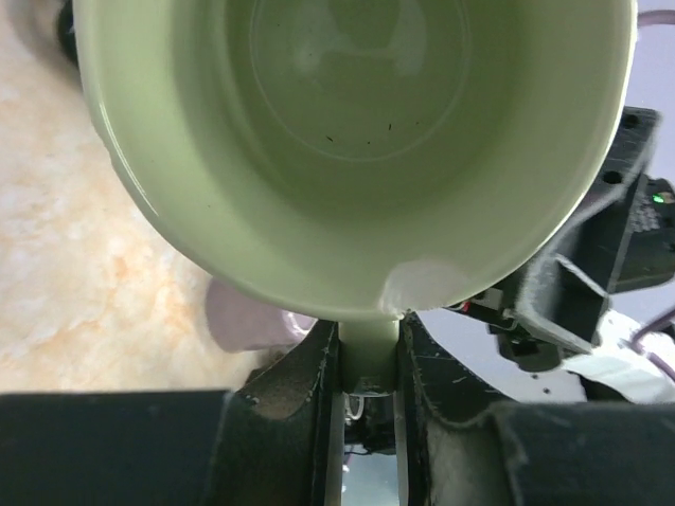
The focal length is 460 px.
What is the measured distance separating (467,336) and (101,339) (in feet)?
2.291

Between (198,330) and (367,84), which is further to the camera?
(198,330)

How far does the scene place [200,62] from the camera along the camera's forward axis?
128 mm

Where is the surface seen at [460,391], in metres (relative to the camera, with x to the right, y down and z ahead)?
(0.021, 0.023, 0.076)

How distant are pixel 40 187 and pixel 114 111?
278mm

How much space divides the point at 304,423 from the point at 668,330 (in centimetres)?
49.7

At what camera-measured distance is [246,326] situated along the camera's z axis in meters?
0.460

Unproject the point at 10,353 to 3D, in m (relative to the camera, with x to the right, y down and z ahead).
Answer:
(-0.199, 0.061, 0.291)

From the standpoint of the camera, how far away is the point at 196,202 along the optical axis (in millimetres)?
117

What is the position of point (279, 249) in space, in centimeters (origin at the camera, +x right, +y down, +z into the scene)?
(-1.6, -0.1, 12.6)

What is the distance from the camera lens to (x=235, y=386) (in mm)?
492

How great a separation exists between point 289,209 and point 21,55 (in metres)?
0.310

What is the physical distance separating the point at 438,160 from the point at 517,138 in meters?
0.029

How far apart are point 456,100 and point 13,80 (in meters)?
0.322

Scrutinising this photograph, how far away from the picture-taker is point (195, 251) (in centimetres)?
10.8

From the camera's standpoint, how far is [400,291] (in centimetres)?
11.6

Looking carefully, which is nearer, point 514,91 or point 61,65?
point 514,91

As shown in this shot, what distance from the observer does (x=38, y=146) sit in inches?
13.09

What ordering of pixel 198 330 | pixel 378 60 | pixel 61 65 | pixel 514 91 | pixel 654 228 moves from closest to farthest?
pixel 514 91 < pixel 378 60 < pixel 654 228 < pixel 61 65 < pixel 198 330

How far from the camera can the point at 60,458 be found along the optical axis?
0.107ft

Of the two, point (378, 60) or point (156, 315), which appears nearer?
point (378, 60)

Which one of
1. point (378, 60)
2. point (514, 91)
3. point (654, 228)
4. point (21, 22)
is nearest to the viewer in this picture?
point (514, 91)

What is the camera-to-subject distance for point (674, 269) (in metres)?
0.242
